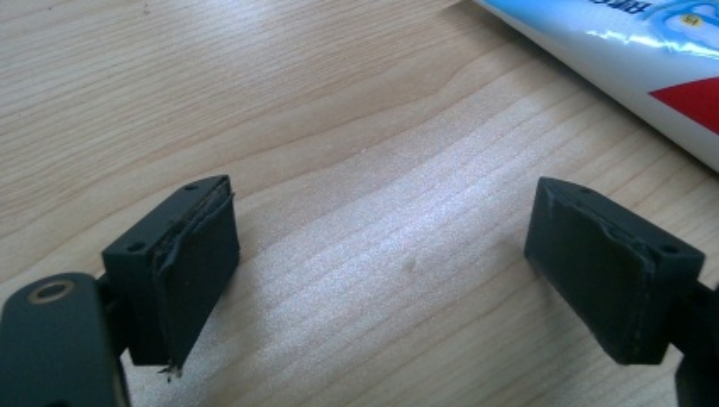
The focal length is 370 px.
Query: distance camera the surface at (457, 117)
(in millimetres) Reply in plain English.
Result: Estimated at 123 millimeters.
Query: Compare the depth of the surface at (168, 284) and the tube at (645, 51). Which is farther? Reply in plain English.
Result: The farther one is the tube at (645, 51).
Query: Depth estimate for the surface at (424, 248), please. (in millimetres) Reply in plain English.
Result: Around 104 millimeters.
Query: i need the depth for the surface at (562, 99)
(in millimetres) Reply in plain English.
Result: Roughly 128 millimeters from the viewpoint.
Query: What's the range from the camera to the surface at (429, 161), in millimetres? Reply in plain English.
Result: It's roughly 116 millimeters from the lens.
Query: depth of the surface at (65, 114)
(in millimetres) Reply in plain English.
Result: That's 121 millimeters.
